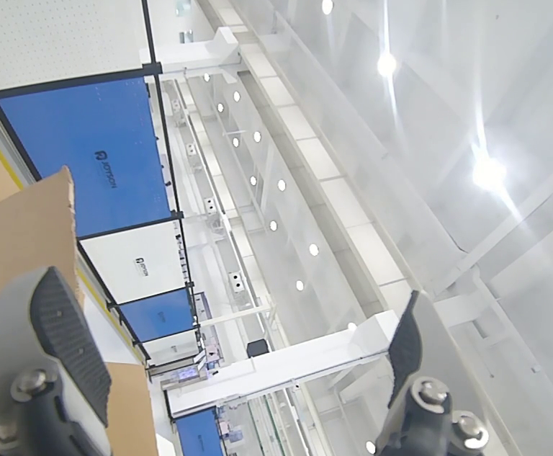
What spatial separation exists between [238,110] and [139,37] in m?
7.99

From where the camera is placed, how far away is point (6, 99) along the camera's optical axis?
6.799 feet

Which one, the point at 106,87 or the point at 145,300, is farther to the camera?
the point at 145,300

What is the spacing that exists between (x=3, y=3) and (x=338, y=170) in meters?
6.85

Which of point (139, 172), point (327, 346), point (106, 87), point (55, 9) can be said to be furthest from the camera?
point (327, 346)

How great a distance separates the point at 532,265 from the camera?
478.3cm

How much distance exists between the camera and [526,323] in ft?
16.23

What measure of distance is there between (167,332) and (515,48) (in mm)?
6026

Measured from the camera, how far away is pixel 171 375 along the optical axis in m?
6.17

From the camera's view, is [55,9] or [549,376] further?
[549,376]

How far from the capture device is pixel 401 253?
695.9 cm

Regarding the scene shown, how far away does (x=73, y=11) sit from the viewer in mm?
1907

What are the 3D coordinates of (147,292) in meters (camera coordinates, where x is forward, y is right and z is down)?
(4.189, -1.628, 0.803)

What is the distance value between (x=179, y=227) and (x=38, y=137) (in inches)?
59.81

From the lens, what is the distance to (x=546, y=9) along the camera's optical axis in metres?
4.12

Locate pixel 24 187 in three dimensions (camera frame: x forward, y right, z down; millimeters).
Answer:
(2420, -1890, -322)

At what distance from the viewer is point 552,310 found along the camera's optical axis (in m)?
4.60

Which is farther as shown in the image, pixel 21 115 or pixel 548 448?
pixel 548 448

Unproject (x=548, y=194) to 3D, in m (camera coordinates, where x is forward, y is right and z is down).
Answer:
(4.463, 3.291, -0.397)

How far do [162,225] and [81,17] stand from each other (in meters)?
1.86

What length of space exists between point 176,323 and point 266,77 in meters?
6.88

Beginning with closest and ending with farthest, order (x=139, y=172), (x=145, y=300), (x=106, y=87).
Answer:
(x=106, y=87) → (x=139, y=172) → (x=145, y=300)

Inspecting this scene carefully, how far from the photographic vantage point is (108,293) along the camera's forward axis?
3.94 meters
